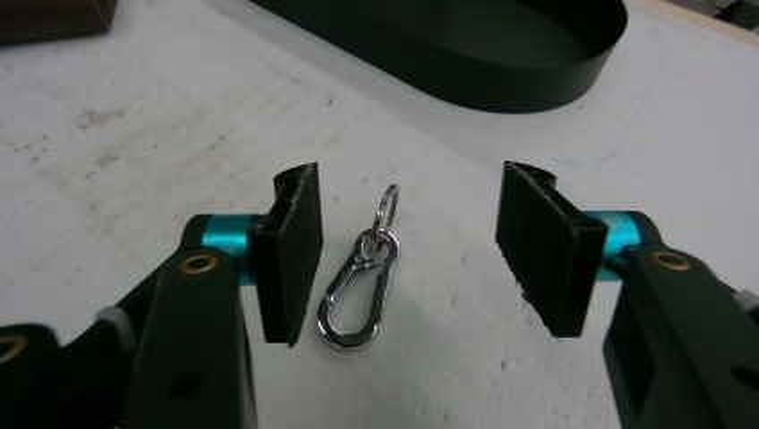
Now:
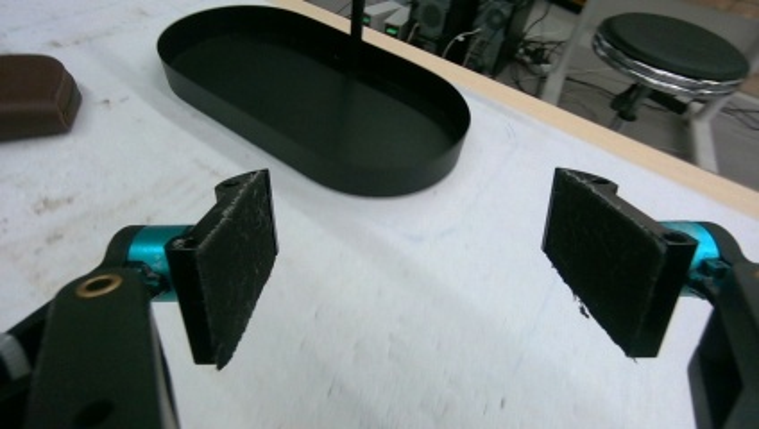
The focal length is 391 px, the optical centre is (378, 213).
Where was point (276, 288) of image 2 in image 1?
[404, 225]
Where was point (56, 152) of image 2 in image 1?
[96, 56]
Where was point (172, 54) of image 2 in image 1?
out of view
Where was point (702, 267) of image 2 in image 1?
on the gripper
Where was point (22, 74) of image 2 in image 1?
out of view
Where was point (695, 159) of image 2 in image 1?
out of view
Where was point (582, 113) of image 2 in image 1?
hidden
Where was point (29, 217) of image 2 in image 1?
[73, 133]
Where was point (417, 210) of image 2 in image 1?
[564, 128]
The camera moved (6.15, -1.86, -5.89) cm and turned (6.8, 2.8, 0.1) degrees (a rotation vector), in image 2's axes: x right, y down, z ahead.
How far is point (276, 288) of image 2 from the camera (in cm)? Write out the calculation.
Same point in image 1: (404, 225)
Lens distortion: small
With the camera's turn undone = (404, 225) rotated by (-6.8, -2.8, -0.1) degrees = (385, 272)
Disparity in x = 385 - 276 = 109 px
Pixels from centre = 385 - 378 = 7 px
Depth = (focal length × move right - pixels from centre × move ahead) / disparity = (391 × 6.15 - 7 × (-5.89)) / 109 = (2404.65 - (-41.23)) / 109 = 2445.88 / 109 = 22.4 cm
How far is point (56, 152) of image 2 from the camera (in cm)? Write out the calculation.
Same point in image 1: (96, 56)
Lens distortion: small
With the camera's turn undone = (96, 56) rotated by (-6.8, -2.8, -0.1) degrees = (78, 104)
Disparity in y = 104 - 152 = -48 px
Pixels from centre = 104 - 213 = -109 px
Depth = (focal length × move down - pixels from centre × move ahead) / disparity = (391 × (-1.86) - (-109) × (-5.89)) / (-48) = (-727.26 - 642.01) / (-48) = -1369.27 / (-48) = 28.5 cm
